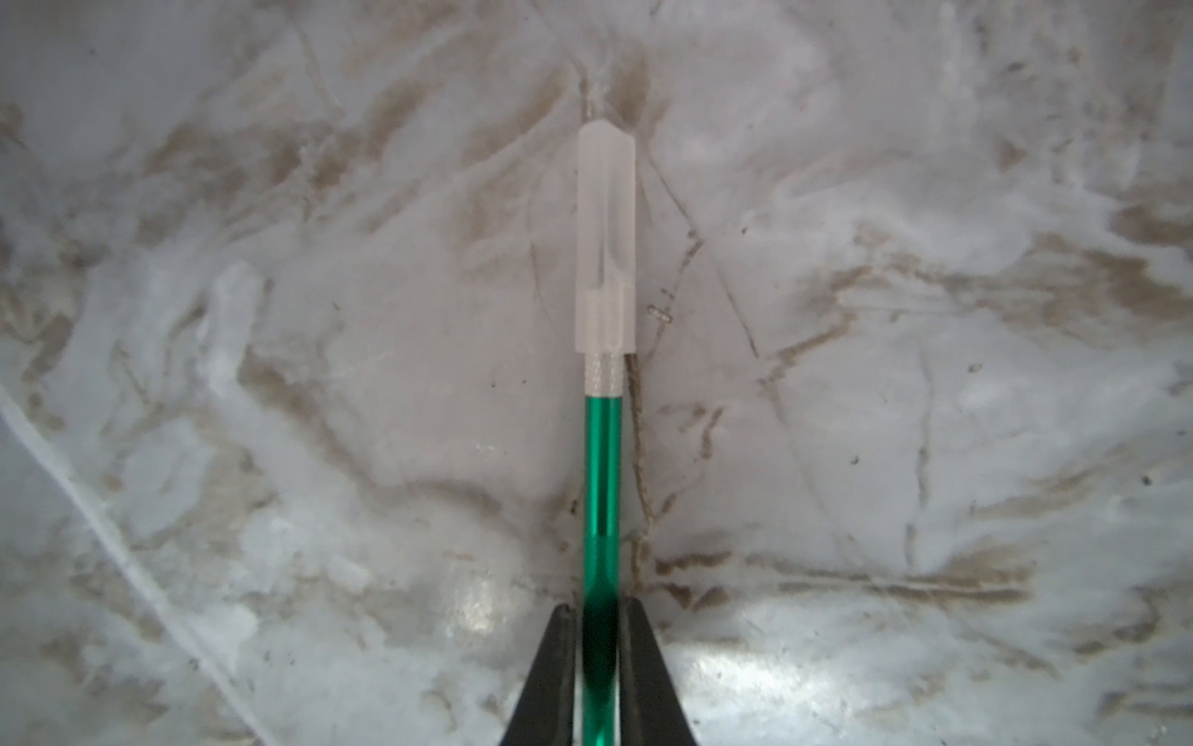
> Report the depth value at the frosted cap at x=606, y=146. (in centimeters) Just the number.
8.8
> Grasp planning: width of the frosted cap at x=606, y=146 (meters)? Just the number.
0.012
